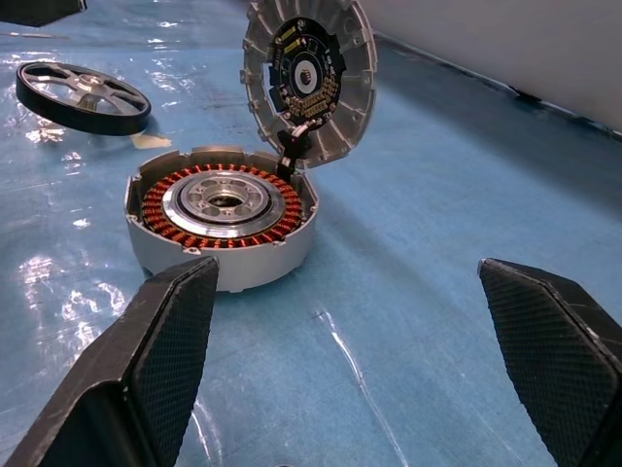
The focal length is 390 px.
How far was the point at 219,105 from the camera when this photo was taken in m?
0.367

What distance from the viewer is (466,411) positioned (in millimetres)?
157

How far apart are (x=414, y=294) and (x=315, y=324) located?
0.061 metres

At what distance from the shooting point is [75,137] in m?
0.285

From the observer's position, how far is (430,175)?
1.038 feet

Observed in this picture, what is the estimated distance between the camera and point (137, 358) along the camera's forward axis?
2.42 inches

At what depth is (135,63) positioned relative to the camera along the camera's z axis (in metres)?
0.427

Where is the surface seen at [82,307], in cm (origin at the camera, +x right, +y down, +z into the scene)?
(-10.0, 3.2, 17.0)

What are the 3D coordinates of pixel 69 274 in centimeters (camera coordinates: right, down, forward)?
(-11.4, 1.9, 18.4)

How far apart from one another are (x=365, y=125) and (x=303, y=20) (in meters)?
0.058

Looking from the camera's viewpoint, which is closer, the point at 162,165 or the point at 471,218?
the point at 162,165

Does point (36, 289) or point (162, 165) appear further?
point (162, 165)

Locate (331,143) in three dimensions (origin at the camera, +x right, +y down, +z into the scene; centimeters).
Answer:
(1.3, -4.7, 19.7)

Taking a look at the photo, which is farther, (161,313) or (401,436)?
(401,436)

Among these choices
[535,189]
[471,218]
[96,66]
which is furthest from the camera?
[96,66]

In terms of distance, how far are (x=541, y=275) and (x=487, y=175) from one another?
0.908 feet

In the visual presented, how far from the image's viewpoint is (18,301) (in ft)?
0.550

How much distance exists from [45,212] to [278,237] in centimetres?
14.0

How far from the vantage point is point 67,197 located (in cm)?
22.7

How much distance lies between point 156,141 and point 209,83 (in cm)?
14.2

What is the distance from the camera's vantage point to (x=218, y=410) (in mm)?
143

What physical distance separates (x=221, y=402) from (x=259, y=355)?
0.025m

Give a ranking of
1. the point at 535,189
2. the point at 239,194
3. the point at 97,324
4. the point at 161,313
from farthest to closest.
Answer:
1. the point at 535,189
2. the point at 239,194
3. the point at 97,324
4. the point at 161,313
